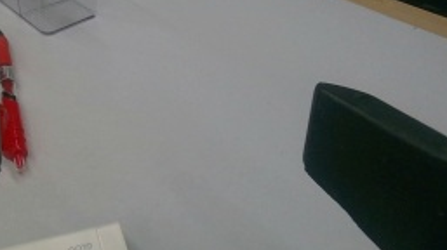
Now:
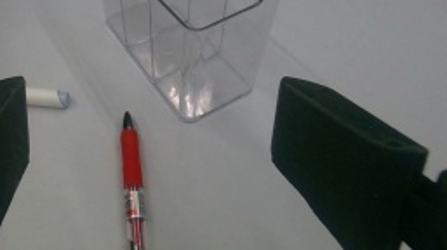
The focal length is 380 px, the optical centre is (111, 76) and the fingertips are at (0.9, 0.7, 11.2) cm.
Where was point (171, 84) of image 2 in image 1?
[34, 14]
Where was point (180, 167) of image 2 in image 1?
[42, 58]
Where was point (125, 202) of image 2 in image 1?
out of view
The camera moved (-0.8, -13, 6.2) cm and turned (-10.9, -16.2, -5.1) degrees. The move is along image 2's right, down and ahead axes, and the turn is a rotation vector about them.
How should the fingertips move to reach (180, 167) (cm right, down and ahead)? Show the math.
Match in image 1: (42, 58)
Lens distortion: small
Without the rotation = (42, 58) rotated by (10.9, 16.2, 5.1) degrees = (155, -17)
Disparity in y = -17 - 167 = -184 px
Pixels from centre = -17 - 76 = -93 px
Depth = (focal length · move down - pixels from centre · move ahead) / disparity = (380 · (-13) - (-93) · 6.2) / (-184) = (-4940 - (-576.6)) / (-184) = -4363.4 / (-184) = 23.7 cm
Right of the camera = (x - centre x) · depth / focal length = (180 - 111) · 23.7 / 380 = 4.3 cm
Down from the camera = (y - centre y) · depth / focal length = (167 - 76) · 23.7 / 380 = 5.7 cm
From the fingertips = (right, down, depth) - fingertips = (4.3, 5.7, 23.7) - (0.9, 0.7, 11.2) = (3.4, 5.0, 12.5) cm
Between the fingers? no
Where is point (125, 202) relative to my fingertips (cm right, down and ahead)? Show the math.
Match in image 1: out of view, so can't triangulate
Depth ≈ 21.7 cm
Right of the camera = (x - centre x) · depth / focal length = (125 - 111) · 21.7 / 380 = 0.8 cm
Down from the camera = (y - centre y) · depth / focal length = (202 - 76) · 21.7 / 380 = 7.2 cm
From the fingertips = (right, down, depth) - fingertips = (0.8, 7.2, 21.7) - (0.9, 0.7, 11.2) = (-0.1, 6.5, 10.5) cm
Between the fingers? no
